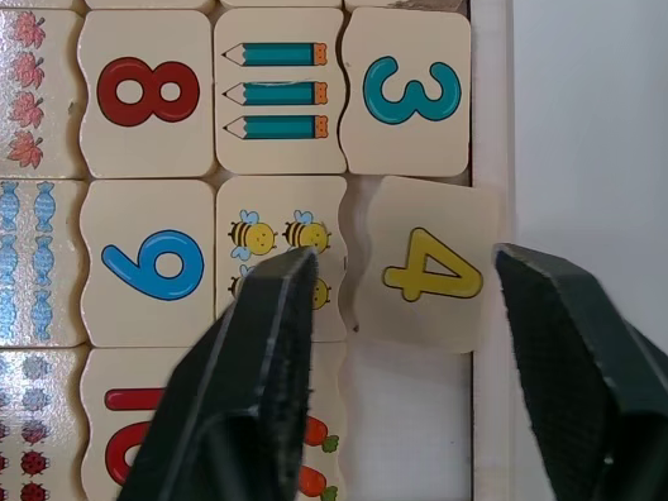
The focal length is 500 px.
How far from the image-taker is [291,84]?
0.104 m

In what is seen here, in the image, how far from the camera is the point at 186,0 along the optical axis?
0.337 feet

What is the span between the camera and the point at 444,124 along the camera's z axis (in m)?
0.103

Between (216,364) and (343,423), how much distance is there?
5.5 centimetres

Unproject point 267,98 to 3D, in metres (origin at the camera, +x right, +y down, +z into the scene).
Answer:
(-0.014, -0.033, 0.104)

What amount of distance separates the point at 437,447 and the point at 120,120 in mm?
99

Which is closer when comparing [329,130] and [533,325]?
[533,325]

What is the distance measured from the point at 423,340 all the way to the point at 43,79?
9.9cm

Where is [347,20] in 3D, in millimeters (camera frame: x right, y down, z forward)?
(3, -50, 105)

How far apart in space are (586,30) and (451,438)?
0.317 feet

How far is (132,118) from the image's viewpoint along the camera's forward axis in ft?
0.341

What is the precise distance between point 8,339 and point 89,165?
4.2cm

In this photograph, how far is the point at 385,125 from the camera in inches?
4.08

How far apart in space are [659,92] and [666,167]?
17mm

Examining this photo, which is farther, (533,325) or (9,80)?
(9,80)

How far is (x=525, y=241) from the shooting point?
0.351 ft

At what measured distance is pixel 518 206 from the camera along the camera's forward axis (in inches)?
4.19

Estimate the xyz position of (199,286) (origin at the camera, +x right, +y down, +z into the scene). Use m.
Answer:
(-0.029, 0.008, 0.107)

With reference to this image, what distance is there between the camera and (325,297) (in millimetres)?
107

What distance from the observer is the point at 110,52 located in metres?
0.104

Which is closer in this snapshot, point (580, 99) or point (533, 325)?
point (533, 325)
